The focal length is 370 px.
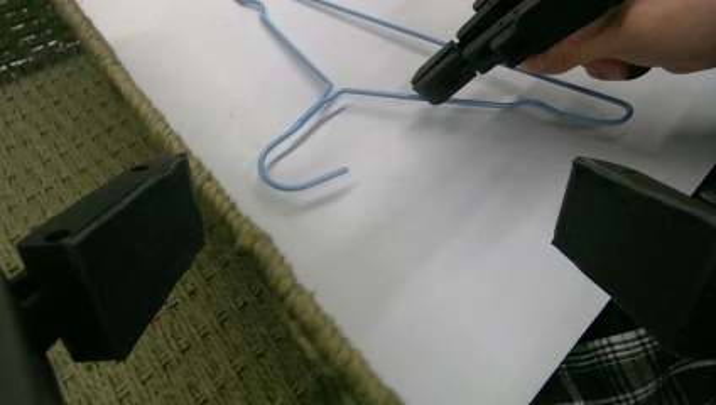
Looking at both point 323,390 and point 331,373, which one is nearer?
point 331,373

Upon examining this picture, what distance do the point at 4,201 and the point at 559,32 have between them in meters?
0.352

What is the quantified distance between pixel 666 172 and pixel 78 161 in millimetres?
418

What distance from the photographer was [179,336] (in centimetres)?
19.1

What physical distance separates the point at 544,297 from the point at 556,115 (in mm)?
157

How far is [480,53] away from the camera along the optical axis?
229 mm

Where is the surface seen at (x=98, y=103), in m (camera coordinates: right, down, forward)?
(-0.200, -0.076, 0.280)

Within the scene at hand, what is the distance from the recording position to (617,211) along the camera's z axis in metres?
0.077

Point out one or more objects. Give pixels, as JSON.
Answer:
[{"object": "hanger", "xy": [377, 93]}]

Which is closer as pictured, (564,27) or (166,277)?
(166,277)

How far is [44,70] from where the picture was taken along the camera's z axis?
0.981ft

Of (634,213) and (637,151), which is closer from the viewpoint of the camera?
(634,213)

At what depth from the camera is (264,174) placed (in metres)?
0.251

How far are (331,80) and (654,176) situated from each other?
255mm

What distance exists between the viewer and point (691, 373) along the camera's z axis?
0.720 feet

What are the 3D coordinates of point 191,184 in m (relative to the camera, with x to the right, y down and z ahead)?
(-0.038, -0.004, 0.083)

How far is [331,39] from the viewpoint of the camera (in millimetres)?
336

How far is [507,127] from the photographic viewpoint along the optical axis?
0.284 meters
